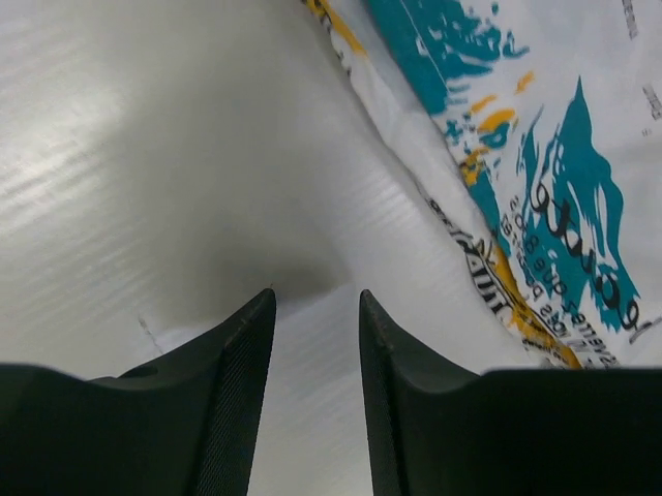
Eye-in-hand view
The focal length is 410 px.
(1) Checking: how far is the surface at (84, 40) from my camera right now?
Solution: approximately 4.1 inches
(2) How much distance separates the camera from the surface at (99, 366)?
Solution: approximately 5.4 inches
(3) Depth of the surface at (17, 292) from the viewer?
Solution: approximately 4.7 inches
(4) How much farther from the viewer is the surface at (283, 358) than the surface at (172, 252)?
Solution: approximately 1.1 inches
